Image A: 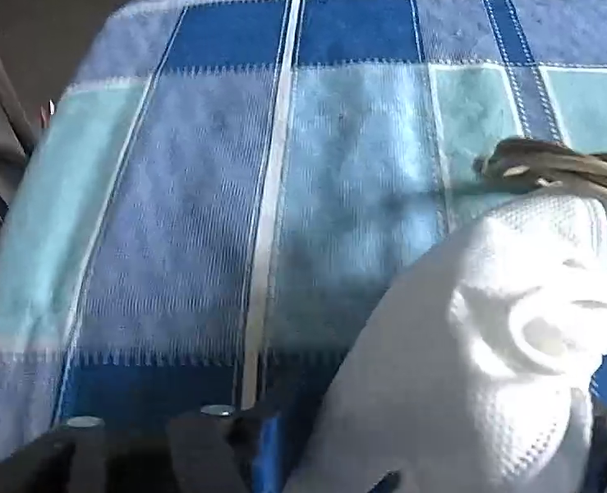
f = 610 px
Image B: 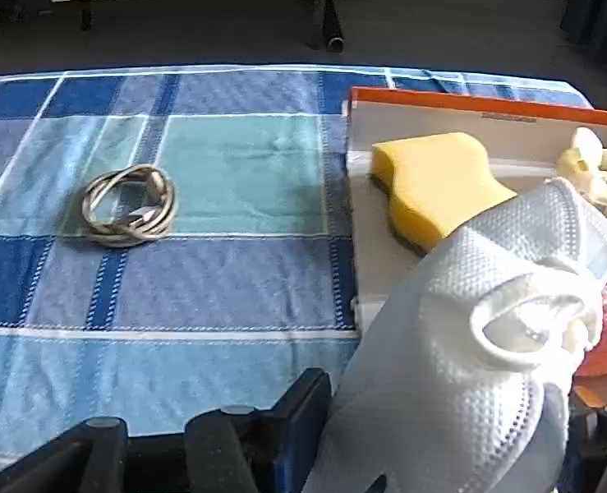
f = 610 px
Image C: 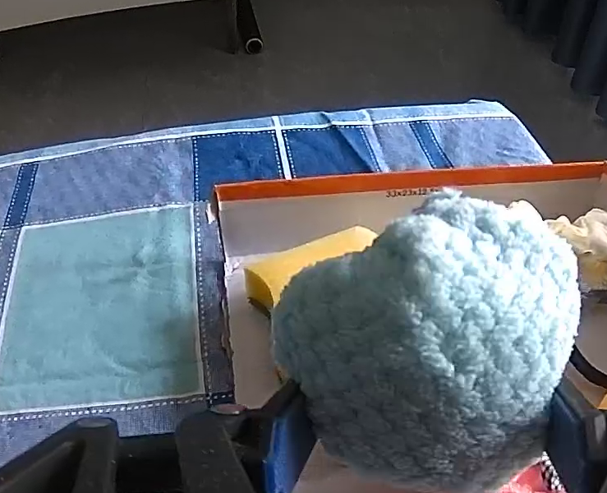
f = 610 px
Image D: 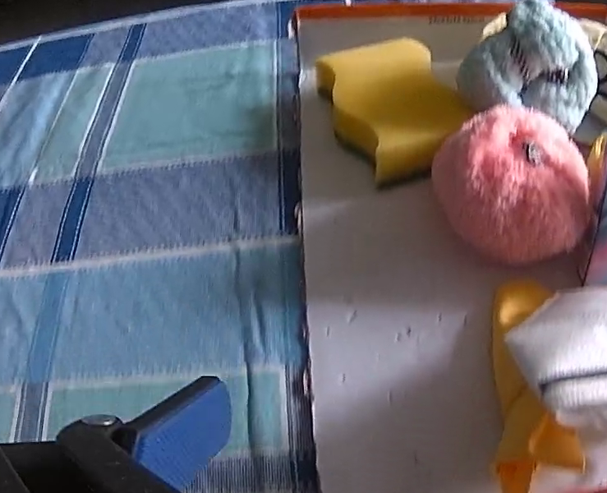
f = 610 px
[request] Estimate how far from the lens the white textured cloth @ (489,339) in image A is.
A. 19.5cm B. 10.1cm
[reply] B
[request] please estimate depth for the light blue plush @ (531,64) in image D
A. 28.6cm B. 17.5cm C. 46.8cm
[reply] A
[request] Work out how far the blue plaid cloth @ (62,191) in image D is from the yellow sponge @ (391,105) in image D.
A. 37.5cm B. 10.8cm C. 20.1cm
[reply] C
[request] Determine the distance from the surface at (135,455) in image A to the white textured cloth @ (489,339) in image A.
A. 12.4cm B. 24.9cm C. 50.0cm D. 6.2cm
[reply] D
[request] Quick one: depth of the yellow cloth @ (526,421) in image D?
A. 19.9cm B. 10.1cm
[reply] A
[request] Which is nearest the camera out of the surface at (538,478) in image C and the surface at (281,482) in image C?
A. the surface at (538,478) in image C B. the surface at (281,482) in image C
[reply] B
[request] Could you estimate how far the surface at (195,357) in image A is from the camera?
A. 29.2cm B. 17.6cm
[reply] B
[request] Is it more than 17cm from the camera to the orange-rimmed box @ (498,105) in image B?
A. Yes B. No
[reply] A
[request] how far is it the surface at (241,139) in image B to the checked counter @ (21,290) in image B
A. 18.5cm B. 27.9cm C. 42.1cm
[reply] A
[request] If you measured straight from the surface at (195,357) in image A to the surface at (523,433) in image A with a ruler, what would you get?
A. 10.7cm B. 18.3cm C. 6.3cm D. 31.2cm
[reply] A
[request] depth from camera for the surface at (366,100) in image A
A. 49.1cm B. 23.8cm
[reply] B
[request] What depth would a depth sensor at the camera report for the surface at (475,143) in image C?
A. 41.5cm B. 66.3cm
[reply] A
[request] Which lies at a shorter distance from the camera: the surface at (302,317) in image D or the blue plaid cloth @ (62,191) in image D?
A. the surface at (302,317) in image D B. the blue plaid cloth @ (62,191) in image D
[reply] A
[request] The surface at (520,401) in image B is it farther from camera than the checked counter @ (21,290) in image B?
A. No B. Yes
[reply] A
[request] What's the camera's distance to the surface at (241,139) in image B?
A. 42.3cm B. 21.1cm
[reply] A
